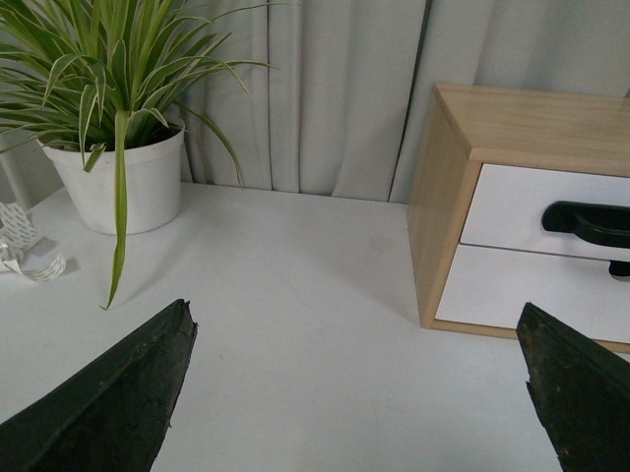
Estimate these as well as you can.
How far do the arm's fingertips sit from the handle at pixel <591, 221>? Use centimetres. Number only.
31.0
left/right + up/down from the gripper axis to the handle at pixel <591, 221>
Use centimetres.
right by 21.8 / down by 7.9
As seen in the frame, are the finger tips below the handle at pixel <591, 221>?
yes
